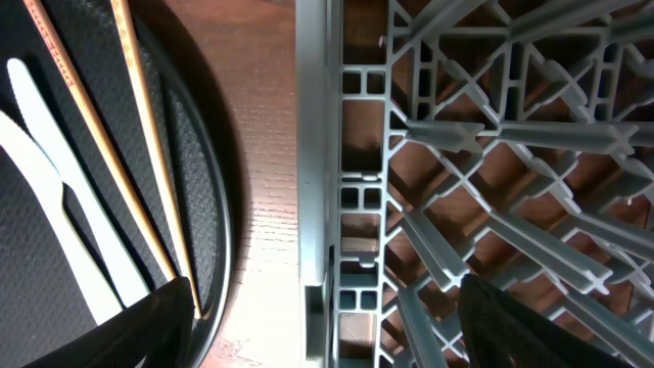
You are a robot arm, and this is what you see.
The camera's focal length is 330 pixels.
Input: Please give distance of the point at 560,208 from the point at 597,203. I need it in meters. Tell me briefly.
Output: Roughly 0.019 m in a straight line.
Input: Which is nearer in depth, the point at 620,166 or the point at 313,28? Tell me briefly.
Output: The point at 313,28 is the nearer one.
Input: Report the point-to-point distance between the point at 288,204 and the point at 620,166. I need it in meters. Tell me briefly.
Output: The distance is about 0.202 m.
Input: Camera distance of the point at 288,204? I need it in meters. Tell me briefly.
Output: It's 0.216 m away.
